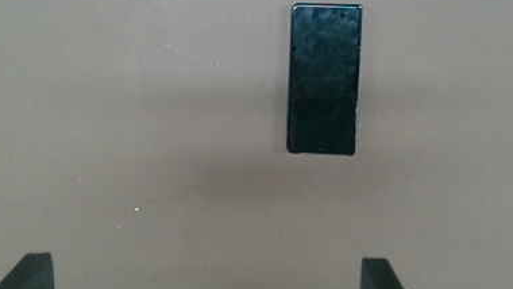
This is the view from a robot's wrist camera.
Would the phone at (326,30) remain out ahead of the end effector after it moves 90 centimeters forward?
No

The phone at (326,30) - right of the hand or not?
Yes

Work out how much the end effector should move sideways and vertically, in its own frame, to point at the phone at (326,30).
Right: 9.6 centimeters, up: 6.6 centimeters

